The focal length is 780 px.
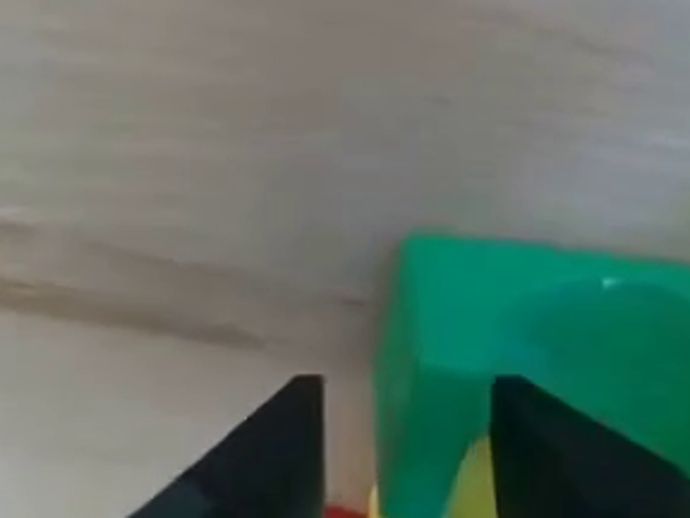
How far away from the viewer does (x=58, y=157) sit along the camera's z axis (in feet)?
0.346

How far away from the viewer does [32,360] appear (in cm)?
12.7

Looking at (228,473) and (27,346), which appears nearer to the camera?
(228,473)

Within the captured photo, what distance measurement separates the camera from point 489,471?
10.5 cm

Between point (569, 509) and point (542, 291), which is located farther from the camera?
point (542, 291)

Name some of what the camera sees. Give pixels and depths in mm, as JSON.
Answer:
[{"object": "green block", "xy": [628, 387], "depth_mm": 107}]

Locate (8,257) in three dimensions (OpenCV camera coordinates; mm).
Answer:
(-50, 0, 116)

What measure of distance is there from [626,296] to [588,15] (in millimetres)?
38

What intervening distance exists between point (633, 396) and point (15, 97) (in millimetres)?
92

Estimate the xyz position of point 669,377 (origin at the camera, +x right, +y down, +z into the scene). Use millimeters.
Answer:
(44, 16, 105)

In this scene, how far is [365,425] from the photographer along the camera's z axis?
0.440 feet

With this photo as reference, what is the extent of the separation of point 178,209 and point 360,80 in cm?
3.2

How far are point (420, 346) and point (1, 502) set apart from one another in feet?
0.335

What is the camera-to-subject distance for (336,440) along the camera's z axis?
0.136 meters

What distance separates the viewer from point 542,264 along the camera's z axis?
4.25 inches

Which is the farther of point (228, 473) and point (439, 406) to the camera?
point (439, 406)

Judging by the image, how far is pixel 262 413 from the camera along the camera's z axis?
0.278 ft

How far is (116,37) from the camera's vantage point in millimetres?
96
